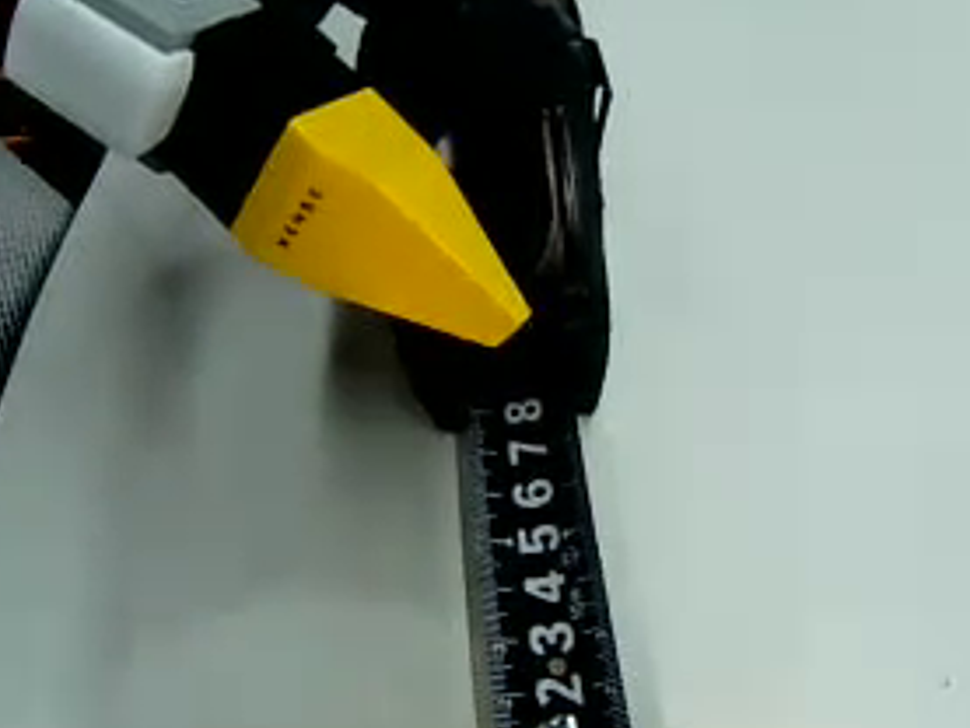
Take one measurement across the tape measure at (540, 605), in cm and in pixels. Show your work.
True span ≈ 2.3 cm
Edge pixels: (475, 617), (603, 594)
Span in pixels = √((603 − 475)² + (617 − 594)²) = 130 px
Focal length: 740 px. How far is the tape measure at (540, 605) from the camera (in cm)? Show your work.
Depth = focal length × true span / span in pixels = 740 × 2.3 / 130 = 13.1 cm
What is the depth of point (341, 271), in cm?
11.3
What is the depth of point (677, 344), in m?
0.177
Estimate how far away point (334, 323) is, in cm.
19.0
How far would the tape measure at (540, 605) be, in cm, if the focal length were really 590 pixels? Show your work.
Depth = focal length × true span / span in pixels = 590 × 2.3 / 130 = 10.4 cm
